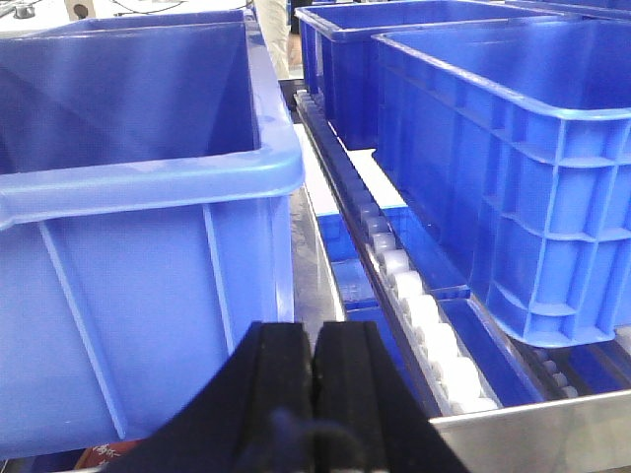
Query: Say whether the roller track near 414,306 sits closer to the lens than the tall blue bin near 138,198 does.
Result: nope
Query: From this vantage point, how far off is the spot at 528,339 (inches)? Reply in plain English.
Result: Along the camera's viewing axis, the spot at 528,339 is 12.8 in out.
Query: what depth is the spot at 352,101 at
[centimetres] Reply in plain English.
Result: From the lens, the spot at 352,101 is about 69.7 cm away.
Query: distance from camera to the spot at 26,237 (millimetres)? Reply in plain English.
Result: From the viewpoint of this photo, the spot at 26,237 is 204 mm away.
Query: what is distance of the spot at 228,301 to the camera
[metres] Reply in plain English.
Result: The camera sees the spot at 228,301 at a depth of 0.237 m.
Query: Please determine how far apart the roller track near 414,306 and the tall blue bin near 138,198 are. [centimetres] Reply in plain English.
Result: The roller track near 414,306 and the tall blue bin near 138,198 are 24.2 cm apart.
